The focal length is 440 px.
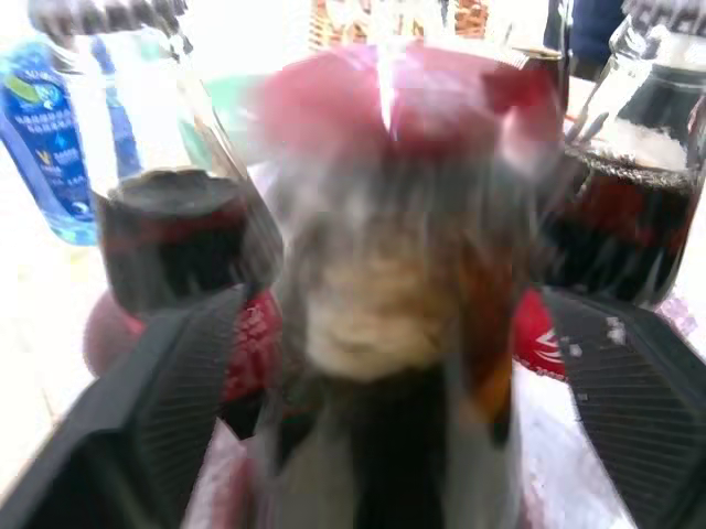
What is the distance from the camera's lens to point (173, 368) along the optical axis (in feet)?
0.218

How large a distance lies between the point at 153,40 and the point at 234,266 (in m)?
0.059

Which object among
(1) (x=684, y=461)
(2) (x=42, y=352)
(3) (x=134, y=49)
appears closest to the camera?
(1) (x=684, y=461)

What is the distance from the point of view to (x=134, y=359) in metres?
0.066

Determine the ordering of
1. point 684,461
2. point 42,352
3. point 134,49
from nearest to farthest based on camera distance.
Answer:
point 684,461, point 134,49, point 42,352

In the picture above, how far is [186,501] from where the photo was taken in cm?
6.8

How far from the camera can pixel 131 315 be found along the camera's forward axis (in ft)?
0.436

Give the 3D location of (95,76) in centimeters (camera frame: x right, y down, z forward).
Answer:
(-6.3, -4.6, 10.5)

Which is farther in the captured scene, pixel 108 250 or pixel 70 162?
pixel 70 162

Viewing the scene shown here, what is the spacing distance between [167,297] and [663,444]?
118 mm

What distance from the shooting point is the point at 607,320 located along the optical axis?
78 millimetres

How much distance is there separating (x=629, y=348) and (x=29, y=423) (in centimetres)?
28.1

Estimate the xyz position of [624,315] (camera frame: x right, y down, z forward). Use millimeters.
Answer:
(48, 9, 76)

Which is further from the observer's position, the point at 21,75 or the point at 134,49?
the point at 21,75

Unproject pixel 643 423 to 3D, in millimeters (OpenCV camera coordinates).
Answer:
(45, 25, 67)

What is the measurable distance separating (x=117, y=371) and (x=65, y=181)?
325 millimetres

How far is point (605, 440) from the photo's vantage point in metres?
0.077

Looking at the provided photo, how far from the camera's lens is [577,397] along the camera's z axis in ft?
0.282

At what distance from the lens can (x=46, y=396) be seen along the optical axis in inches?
9.48

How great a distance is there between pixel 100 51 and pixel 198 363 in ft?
0.262

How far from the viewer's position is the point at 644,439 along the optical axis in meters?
0.067

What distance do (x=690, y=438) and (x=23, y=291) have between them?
1.235 ft

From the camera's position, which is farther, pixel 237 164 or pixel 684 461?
pixel 237 164
